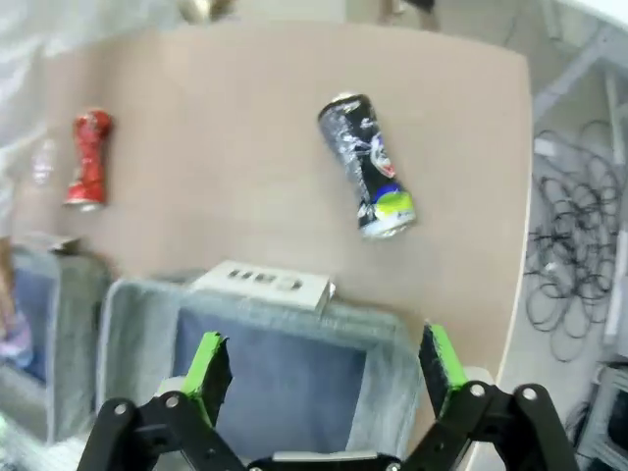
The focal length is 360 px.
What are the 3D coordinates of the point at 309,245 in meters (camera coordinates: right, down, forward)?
(-0.005, 0.003, 0.354)

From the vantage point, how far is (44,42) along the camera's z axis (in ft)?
1.610

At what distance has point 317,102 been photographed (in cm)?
36.8

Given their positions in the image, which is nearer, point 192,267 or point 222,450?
point 222,450

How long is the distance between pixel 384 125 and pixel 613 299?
1.332 meters

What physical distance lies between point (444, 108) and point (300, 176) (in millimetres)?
172

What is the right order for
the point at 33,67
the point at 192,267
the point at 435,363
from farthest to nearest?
the point at 33,67
the point at 192,267
the point at 435,363

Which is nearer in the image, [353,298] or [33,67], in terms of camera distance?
[353,298]

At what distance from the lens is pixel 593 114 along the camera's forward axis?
3.567 ft

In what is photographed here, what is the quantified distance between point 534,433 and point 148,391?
39.3cm

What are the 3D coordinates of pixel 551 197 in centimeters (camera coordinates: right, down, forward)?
(87.6, -16.5, 110.3)

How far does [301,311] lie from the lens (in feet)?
0.886

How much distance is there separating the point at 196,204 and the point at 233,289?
137mm

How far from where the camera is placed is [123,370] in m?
0.320

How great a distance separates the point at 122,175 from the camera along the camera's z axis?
0.399m

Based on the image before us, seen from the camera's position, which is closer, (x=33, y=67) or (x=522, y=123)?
(x=522, y=123)

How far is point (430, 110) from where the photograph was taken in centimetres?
34.8

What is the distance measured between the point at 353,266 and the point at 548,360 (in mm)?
1165

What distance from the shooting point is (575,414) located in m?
1.017

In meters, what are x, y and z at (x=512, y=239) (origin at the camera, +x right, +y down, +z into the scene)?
(0.202, -0.003, 0.325)

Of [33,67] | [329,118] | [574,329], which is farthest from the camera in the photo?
[574,329]

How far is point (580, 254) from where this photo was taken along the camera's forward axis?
1067 mm

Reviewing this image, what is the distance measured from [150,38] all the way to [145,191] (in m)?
0.240
